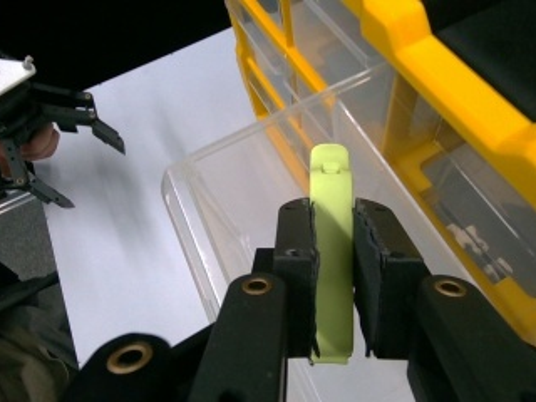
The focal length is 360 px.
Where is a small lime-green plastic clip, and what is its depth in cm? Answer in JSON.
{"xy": [329, 176], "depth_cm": 10.2}
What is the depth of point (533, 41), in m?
0.130
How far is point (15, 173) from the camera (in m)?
0.343
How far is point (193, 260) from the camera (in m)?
0.122
